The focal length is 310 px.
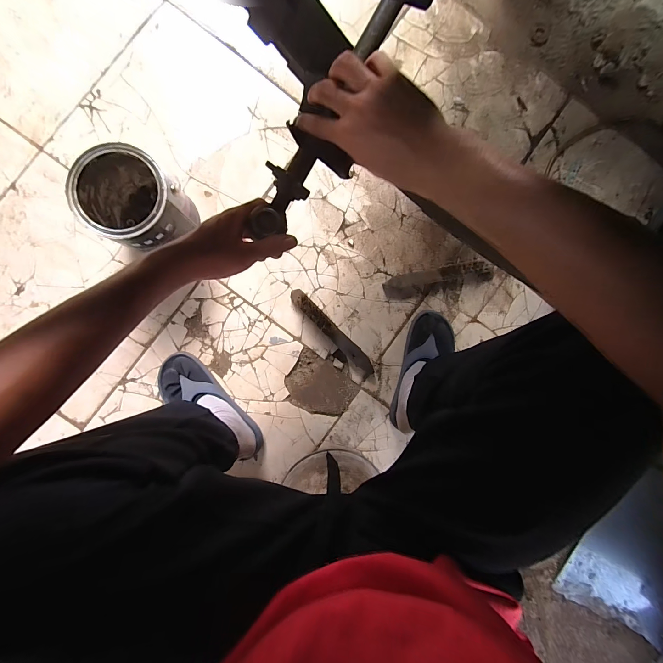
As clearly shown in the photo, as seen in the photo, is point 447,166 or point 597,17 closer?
point 447,166

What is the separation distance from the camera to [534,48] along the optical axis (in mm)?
682

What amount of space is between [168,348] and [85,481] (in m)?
0.456

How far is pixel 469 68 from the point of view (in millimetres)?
664

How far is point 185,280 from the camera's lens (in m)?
0.306

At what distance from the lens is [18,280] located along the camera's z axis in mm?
617

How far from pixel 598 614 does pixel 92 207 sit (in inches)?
48.46

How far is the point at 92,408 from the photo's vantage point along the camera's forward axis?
61.7 centimetres

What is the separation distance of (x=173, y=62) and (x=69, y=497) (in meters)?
0.801

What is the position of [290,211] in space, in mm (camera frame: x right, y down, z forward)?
(-86, -254, 658)

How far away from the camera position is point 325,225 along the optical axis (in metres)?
0.666

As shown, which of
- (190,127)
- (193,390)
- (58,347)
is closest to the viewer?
(58,347)

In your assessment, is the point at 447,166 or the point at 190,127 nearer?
the point at 447,166

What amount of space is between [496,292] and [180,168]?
2.362 feet

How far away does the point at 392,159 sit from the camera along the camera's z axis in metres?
0.266

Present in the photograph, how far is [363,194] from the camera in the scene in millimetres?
669

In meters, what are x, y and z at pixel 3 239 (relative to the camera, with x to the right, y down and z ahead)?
(-0.648, -0.181, 0.613)

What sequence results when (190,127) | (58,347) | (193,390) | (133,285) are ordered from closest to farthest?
1. (58,347)
2. (133,285)
3. (193,390)
4. (190,127)

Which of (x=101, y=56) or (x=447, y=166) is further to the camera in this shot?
(x=101, y=56)

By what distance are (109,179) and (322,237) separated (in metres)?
0.400

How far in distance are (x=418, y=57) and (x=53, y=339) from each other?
0.835 m

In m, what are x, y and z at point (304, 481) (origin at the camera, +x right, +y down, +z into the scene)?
(-0.048, 0.268, 0.554)

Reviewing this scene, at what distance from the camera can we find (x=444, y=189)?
0.249 metres
